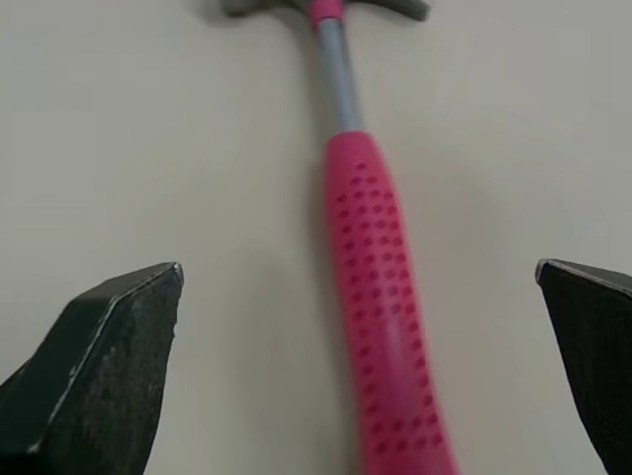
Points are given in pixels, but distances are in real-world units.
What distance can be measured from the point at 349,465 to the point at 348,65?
12.7cm

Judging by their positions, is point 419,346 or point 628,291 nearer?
point 628,291

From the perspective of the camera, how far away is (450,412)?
0.133m

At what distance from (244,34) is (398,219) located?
3.60 inches

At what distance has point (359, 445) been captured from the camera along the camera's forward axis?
13.2 cm

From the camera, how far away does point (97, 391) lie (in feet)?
0.206

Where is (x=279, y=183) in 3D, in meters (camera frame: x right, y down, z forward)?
(-0.011, -0.017, 0.162)

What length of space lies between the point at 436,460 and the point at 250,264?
75 mm

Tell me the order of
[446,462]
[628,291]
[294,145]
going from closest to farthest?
[628,291] < [446,462] < [294,145]

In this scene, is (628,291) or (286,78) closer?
(628,291)

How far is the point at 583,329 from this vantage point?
0.263 ft

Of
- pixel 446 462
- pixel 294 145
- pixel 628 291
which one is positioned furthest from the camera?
pixel 294 145

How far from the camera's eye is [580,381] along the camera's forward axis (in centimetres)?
8.1

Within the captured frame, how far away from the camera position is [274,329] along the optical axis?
0.475ft

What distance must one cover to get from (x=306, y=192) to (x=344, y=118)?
1.08 inches

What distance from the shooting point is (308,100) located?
0.565 feet

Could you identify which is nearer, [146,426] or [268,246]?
[146,426]

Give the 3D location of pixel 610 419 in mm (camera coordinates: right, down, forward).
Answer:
(44, 27, 72)

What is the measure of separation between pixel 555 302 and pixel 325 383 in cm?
7.0

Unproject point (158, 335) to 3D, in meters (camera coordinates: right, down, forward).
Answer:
(-0.027, 0.017, 0.086)

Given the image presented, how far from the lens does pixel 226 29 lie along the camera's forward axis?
0.606ft

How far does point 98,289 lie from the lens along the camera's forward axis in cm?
7.6

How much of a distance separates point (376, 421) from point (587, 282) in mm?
69
